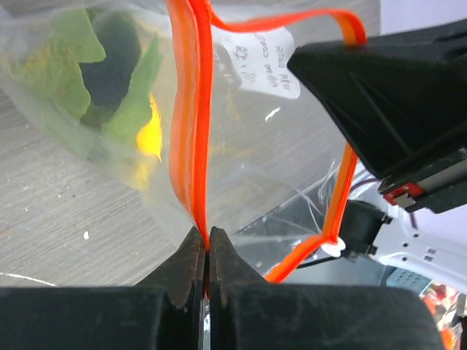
- In which lateral direction, left or right, does the bag @ column 125, row 75 sit relative to the gripper?
- left
- Project the fingertip-to-bag @ column 125, row 75 vector onto the approach axis: how long is it?
- ~9.9 inches
